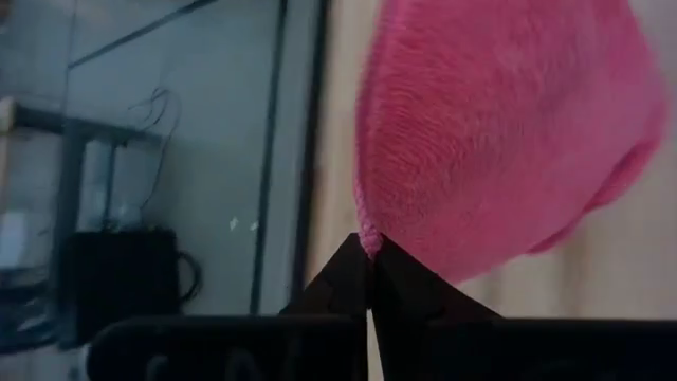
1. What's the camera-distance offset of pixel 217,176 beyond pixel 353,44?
161 cm
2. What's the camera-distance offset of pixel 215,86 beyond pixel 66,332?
56 cm
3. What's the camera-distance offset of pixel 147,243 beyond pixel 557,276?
164 cm
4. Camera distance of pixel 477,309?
6 cm
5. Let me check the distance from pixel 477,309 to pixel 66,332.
218 cm
